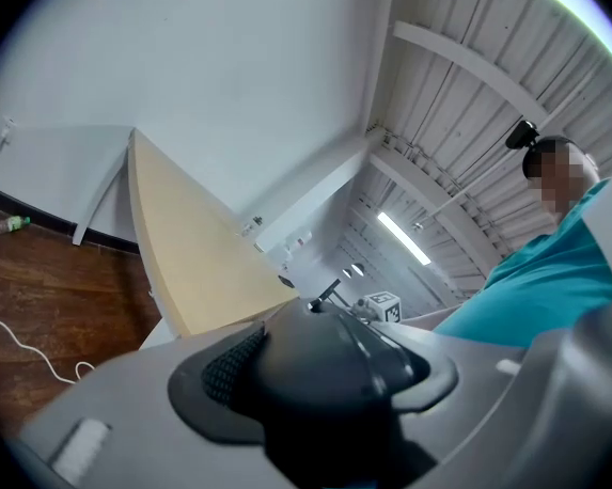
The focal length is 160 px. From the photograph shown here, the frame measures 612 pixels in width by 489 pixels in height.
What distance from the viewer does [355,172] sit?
2.068 metres

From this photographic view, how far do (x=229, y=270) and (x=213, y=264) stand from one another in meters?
0.063

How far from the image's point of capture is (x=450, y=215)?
1541 mm

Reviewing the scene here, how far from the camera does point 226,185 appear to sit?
3.775 ft

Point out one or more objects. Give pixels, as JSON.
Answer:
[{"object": "telephone", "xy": [320, 376]}]

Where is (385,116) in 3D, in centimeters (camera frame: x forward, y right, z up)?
(158.5, 96.3, 159.0)

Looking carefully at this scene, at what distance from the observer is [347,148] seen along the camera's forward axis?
169.9 centimetres

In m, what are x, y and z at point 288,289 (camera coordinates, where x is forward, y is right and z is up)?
(0.904, -0.098, -0.260)

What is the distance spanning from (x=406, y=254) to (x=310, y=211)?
8.826 feet

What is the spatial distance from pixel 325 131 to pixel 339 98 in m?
0.338

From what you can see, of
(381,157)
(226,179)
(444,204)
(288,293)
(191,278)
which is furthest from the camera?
(381,157)

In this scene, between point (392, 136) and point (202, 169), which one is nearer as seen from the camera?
point (202, 169)

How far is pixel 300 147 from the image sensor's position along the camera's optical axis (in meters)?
1.380

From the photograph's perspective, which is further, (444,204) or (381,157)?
(381,157)

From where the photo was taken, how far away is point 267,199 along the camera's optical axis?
5.429 feet

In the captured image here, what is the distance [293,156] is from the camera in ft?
4.600

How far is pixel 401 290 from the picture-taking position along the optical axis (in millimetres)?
4349

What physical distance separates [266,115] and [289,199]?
84.0 cm
